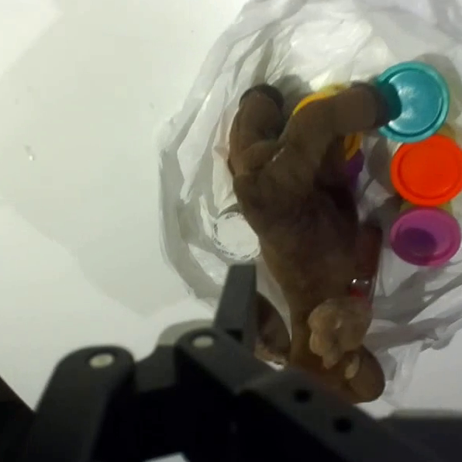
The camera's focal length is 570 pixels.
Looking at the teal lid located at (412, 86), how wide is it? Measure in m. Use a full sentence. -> The span of the teal lid located at (412, 86) from edge to edge is 0.039 m.
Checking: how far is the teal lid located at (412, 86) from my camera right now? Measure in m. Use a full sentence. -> From where the picture was taken, the teal lid located at (412, 86) is about 0.369 m away.
